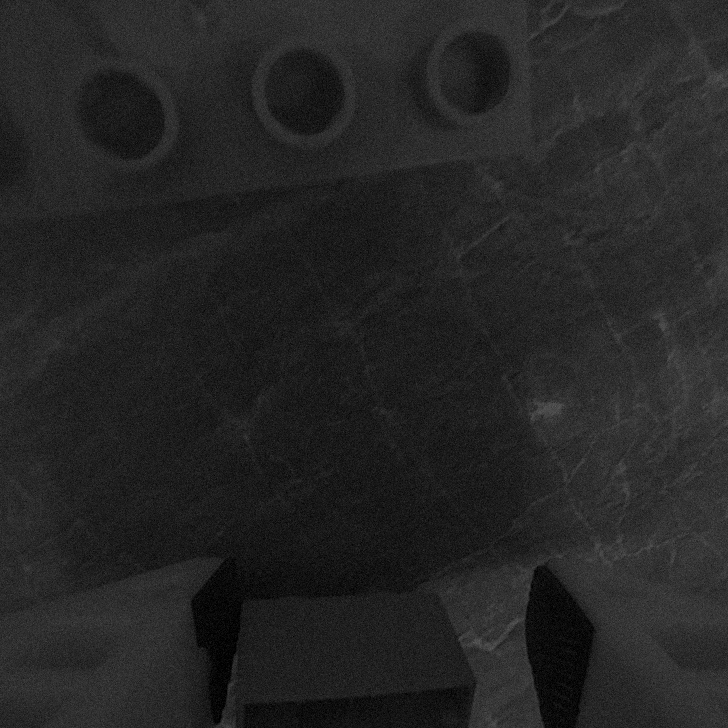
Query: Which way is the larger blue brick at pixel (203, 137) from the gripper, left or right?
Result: Going by the photo, left.
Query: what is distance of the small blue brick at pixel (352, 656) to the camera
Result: 8.5cm or so.
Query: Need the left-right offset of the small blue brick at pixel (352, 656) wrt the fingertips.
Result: Roughly 0.5cm to the left.
